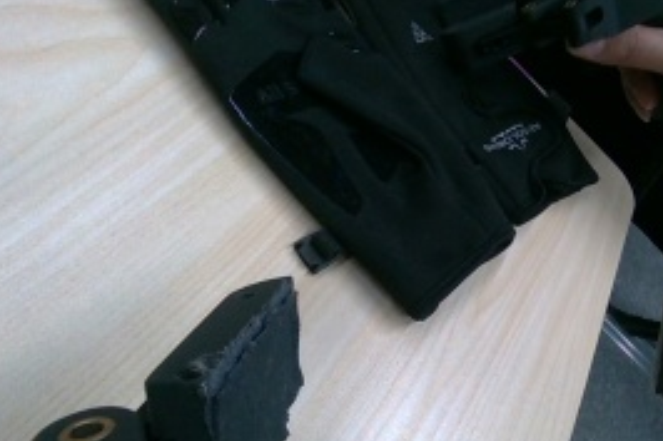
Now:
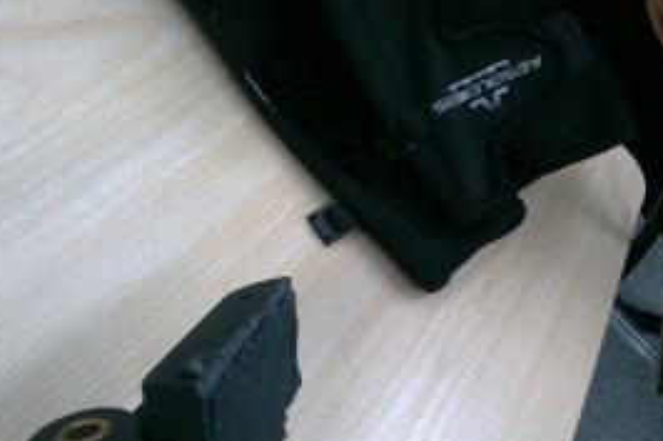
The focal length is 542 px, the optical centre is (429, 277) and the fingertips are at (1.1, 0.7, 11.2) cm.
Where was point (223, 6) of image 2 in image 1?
[208, 28]
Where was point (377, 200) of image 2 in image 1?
[364, 226]
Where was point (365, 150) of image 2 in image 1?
[351, 175]
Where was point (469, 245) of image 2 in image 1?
[460, 269]
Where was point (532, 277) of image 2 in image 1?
[521, 299]
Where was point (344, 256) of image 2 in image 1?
[330, 284]
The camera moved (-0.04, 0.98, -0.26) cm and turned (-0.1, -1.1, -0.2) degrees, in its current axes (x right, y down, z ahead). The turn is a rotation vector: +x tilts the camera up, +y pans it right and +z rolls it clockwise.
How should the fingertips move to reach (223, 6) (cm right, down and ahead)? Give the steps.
Match in image 1: (208, 28)
Lens distortion: small
With the camera's turn undone = (208, 28) rotated by (0.1, 1.1, 0.2) degrees = (221, 28)
Parallax in y = 28 - 6 = 22 px
Pixels from centre = 28 - 277 = -249 px
Depth = (focal length × move down - pixels from centre × move ahead) / parallax = (542 × 0.98 - (-249) × (-0.26)) / 22 = (531.16 - 64.74) / 22 = 466.42 / 22 = 21.2 cm
Right of the camera = (x - centre x) × depth / focal length = (223 - 429) × 21.2 / 542 = -8.1 cm
Down from the camera = (y - centre y) × depth / focal length = (6 - 277) × 21.2 / 542 = -10.6 cm
From the fingertips = (right, down, depth) - fingertips = (-8.1, -10.6, 21.2) - (1.1, 0.7, 11.2) = (-9.2, -11.3, 10.0) cm
Would closing now pinch that exact spot? no
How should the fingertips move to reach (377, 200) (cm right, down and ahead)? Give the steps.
Match in image 1: (364, 226)
Lens distortion: small
With the camera's turn undone = (364, 226) rotated by (0.1, 1.1, 0.2) degrees = (375, 225)
Parallax in y = 225 - 200 = 25 px
Pixels from centre = 225 - 277 = -52 px
Depth = (focal length × move down - pixels from centre × move ahead) / parallax = (542 × 0.98 - (-52) × (-0.26)) / 25 = (531.16 - 13.52) / 25 = 517.64 / 25 = 20.7 cm
Right of the camera = (x - centre x) × depth / focal length = (377 - 429) × 20.7 / 542 = -2.0 cm
Down from the camera = (y - centre y) × depth / focal length = (200 - 277) × 20.7 / 542 = -2.9 cm
From the fingertips = (right, down, depth) - fingertips = (-2.0, -2.9, 20.7) - (1.1, 0.7, 11.2) = (-3.1, -3.6, 9.5) cm
Would closing now pinch that exact spot? no
